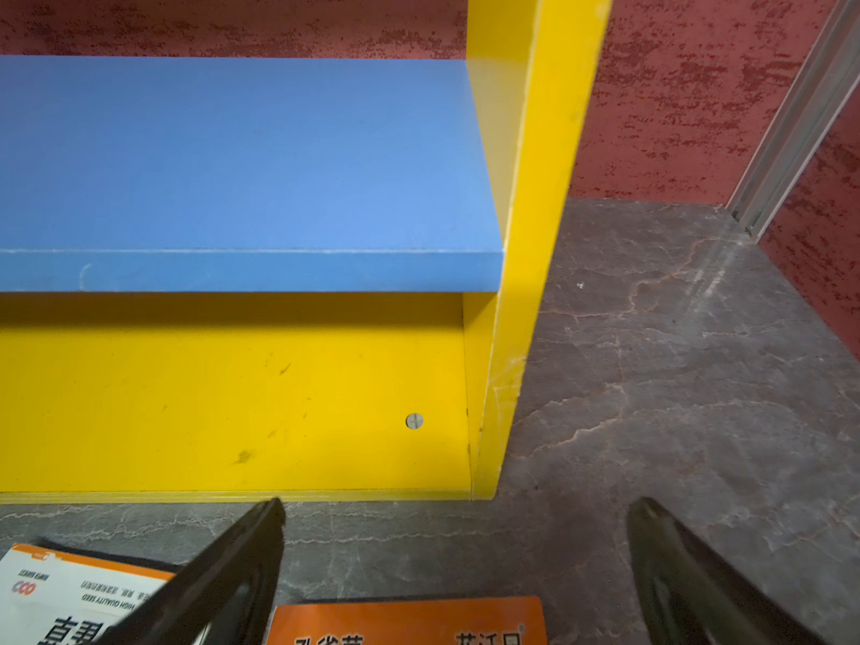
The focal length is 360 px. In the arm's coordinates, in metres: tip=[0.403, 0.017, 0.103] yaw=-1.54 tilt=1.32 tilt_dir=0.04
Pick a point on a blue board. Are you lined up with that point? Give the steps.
Blue board: at (128, 173)
Where the gripper would land if lowered straight down: (451, 611)
Gap right in the picture ~ -0.106 m
Gap up in the picture ~ 0.077 m
Picture right, in the arm's axes = (cos(yaw), sin(yaw)) = (cos(-1.54), sin(-1.54)) = (0.031, -1.000)
Picture up, in the arm's axes = (-sin(yaw), cos(yaw)) = (1.000, 0.031)
Move = gap right * picture right + gap up * picture up = -0.106 * (0.031, -1.000) + 0.077 * (1.000, 0.031) = (0.074, 0.108) m
New position = tip + move = (0.403, 0.017) + (0.074, 0.108) = (0.477, 0.125) m
Distance to move = sqrt(0.074**2 + 0.108**2) = 0.131 m
Lined up (within 0.02 m)? 0.131 >= 0.02, so no
